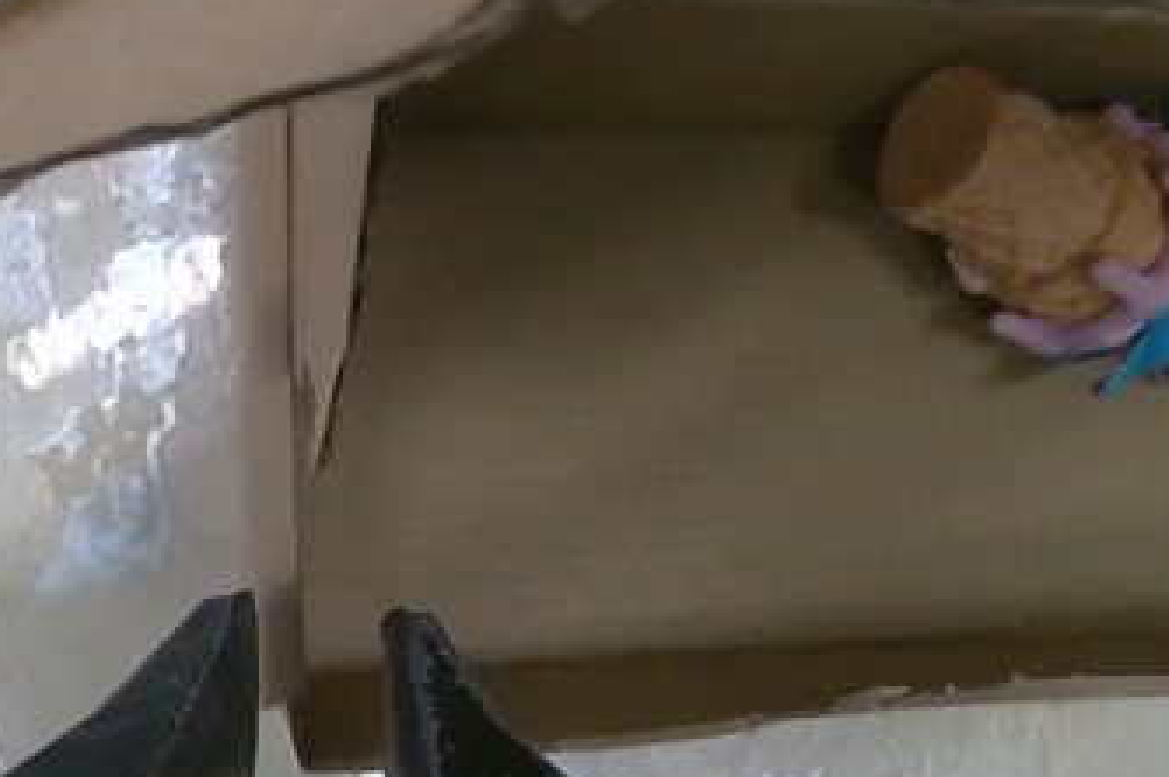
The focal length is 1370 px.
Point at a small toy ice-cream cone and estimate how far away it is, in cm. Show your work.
Position in the image: (1027, 190)
Edge pixels: (912, 91), (1109, 254)
Size in pixels = √((1109 - 912)² + (254 - 91)²) = 256 px
Real size ≈ 4.0 cm
Distance from the camera = focal length · real size / size in pixels = 1370 · 4.0 / 256 = 21.4 cm
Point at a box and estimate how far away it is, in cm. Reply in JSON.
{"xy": [617, 386], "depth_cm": 22.9}
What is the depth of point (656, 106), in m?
0.219
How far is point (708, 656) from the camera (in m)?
0.227
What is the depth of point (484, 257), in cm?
22.6
